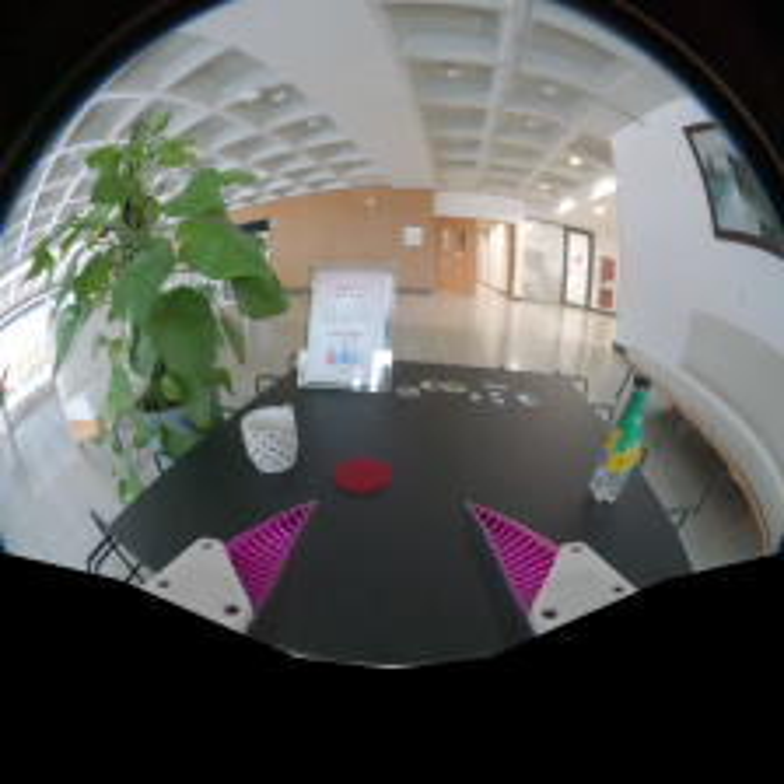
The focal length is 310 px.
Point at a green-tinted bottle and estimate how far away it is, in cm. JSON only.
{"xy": [621, 442], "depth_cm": 34.4}
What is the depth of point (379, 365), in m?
0.774
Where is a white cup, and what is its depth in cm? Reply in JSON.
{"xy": [271, 439], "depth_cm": 43.2}
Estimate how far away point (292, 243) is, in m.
7.438
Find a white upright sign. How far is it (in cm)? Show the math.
Pixel: (348, 330)
Opposite edges: (344, 386), (349, 267)
Apparent size = √((349 - 344)² + (386 - 267)²) = 119 px
Real size ≈ 31.8 cm
Distance = focal length × real size / apparent size = 310 × 31.8 / 119 = 82.8 cm
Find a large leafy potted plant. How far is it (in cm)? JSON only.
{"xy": [159, 281], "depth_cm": 38.8}
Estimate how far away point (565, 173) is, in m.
3.912
